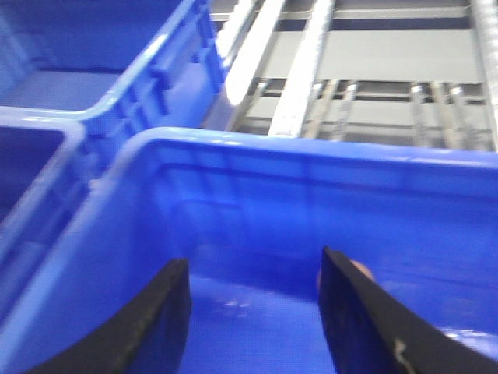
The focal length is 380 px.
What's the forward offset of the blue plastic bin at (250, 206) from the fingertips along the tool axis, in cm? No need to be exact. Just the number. 21
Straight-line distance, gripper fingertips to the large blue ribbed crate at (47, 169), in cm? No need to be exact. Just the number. 24
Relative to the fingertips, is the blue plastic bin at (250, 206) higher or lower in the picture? higher
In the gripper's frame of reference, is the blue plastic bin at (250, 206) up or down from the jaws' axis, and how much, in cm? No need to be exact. down by 7
